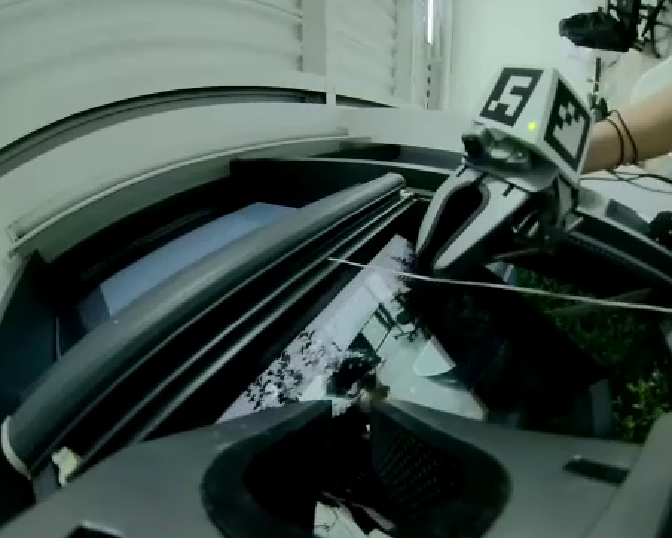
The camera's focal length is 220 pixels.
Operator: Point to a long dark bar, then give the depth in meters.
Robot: column 216, row 295, 0.19m
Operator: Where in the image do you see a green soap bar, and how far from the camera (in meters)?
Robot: No green soap bar in view
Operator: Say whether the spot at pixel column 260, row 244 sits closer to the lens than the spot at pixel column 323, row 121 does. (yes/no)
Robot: Yes
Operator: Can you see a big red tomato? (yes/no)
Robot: No
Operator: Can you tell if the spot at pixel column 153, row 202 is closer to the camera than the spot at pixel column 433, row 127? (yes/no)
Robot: Yes
